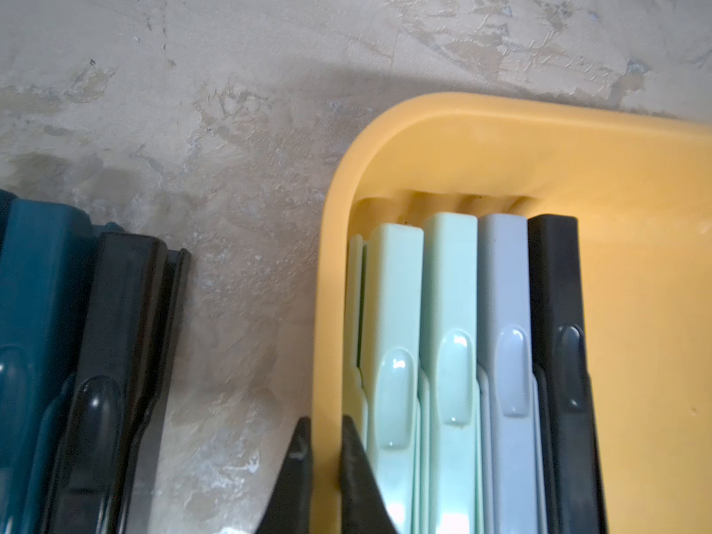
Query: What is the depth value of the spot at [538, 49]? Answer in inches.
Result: 8.3 inches.
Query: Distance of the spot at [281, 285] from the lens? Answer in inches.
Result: 5.8 inches.
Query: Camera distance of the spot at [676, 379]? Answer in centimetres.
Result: 20.0 centimetres.
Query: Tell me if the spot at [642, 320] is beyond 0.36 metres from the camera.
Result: No.
